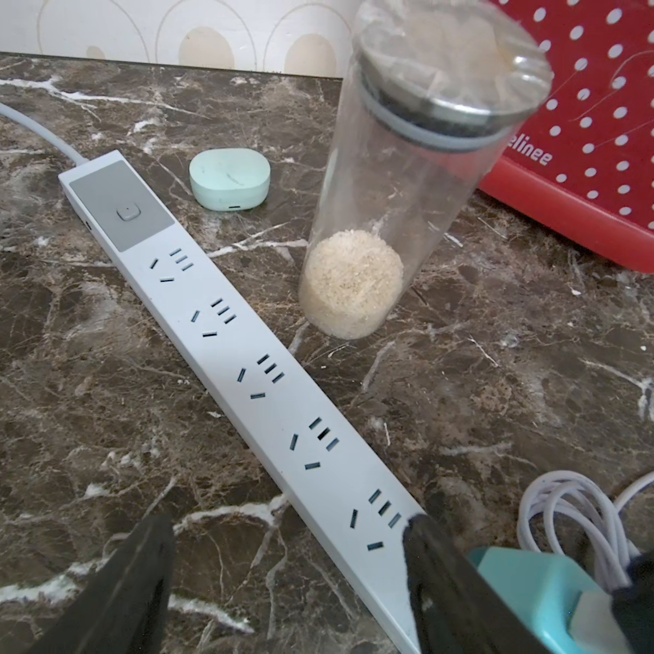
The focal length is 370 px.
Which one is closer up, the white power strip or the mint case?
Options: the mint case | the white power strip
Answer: the white power strip
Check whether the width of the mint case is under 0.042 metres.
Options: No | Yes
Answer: No
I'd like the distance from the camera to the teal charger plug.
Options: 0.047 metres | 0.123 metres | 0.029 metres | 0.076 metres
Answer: 0.123 metres
